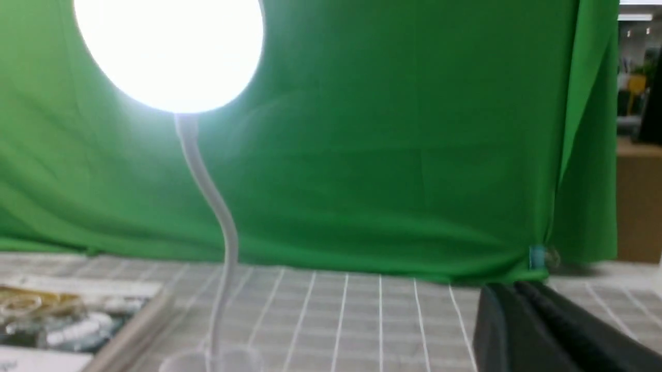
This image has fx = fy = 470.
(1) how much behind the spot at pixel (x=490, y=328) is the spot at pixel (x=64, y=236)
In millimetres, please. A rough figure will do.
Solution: Something like 562mm.
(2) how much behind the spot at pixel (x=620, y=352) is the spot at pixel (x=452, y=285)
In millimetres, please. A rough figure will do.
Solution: Something like 534mm.
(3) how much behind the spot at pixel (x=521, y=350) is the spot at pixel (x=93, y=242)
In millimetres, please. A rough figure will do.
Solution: Something like 584mm.
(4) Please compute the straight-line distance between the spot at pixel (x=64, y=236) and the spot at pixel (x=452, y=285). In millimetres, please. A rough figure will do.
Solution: 547mm
